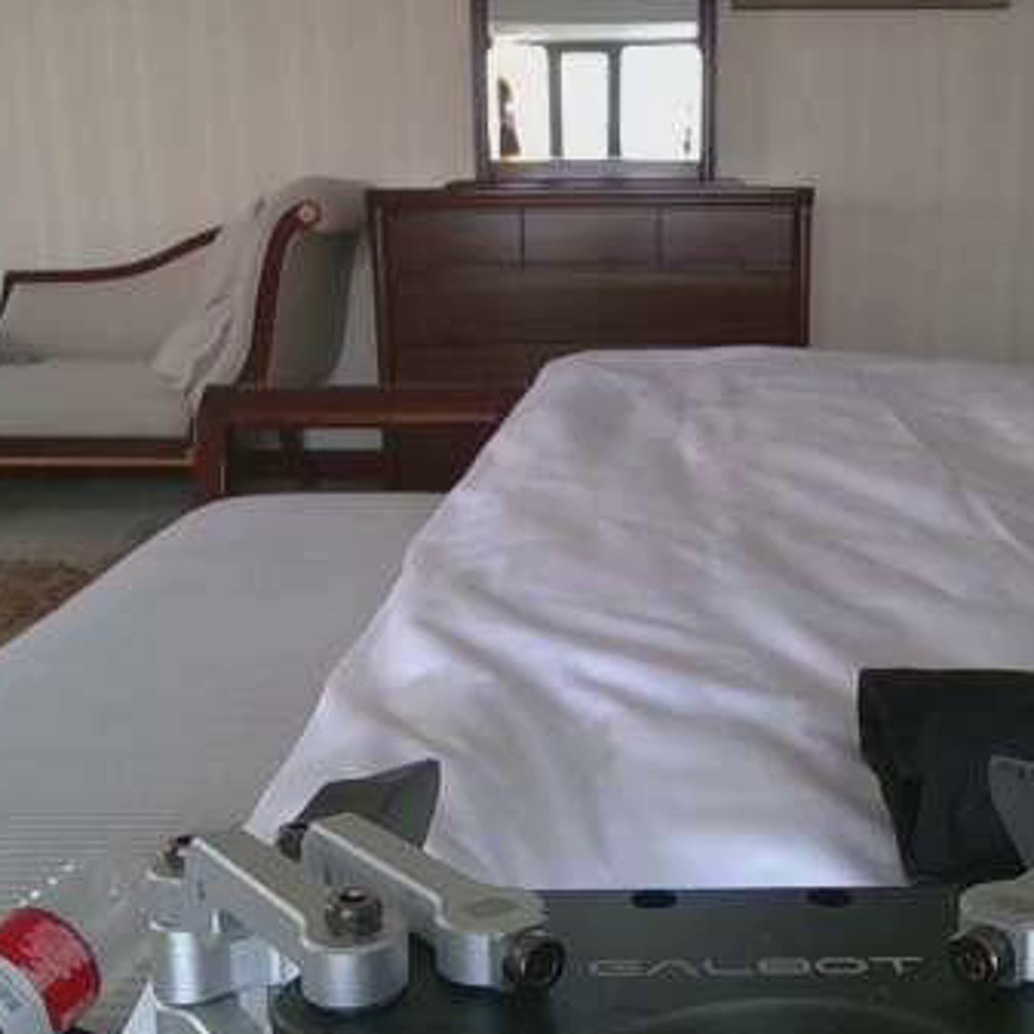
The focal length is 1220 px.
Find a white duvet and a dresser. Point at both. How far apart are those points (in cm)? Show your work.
White duvet: at (624, 636), depth: about 65.5 cm
Dresser: at (501, 277), depth: about 319.7 cm
Gap across the image: about 78.1 cm
Depth gap = 319.7 - 65.5 = 254.2 cm
Straight-line distance = sqrt(gap across the image^2 + depth gap^2) = sqrt(78.1^2 + 254.2^2) = 265.9 cm
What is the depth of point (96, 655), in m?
1.107
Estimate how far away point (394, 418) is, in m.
1.757
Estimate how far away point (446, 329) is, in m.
3.225
